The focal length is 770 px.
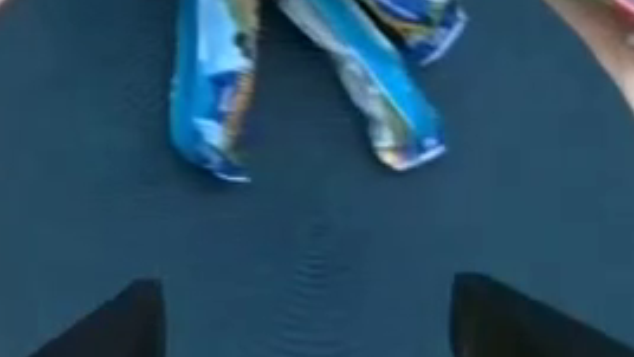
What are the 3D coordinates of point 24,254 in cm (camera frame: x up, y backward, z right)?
(-3.4, -33.1, -13.1)

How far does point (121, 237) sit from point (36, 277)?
0.136 feet

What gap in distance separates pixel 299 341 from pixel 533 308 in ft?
0.861

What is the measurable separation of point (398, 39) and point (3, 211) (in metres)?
0.216

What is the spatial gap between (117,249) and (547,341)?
0.282 meters

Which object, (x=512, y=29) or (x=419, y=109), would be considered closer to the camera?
(x=419, y=109)

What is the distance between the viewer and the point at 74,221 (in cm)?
34.1

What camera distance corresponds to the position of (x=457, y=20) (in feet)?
1.299

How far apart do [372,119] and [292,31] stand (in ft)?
0.217

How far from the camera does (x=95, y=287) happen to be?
0.334 metres

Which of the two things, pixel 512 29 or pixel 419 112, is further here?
pixel 512 29

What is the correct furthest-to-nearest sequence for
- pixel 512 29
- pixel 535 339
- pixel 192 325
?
pixel 512 29 > pixel 192 325 > pixel 535 339

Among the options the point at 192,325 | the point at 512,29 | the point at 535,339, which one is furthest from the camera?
the point at 512,29

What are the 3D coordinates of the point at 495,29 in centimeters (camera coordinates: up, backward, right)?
(8.2, -43.3, 9.7)

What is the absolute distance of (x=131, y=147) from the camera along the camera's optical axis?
0.359m

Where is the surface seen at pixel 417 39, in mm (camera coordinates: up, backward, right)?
(72, -400, 50)

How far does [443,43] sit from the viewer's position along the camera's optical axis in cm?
39.8

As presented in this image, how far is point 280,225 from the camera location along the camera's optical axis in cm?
36.5

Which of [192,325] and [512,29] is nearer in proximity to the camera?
[192,325]

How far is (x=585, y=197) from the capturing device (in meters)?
0.410

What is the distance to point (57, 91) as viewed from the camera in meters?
0.360

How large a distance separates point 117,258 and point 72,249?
0.81 inches

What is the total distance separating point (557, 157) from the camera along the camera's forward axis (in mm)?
415
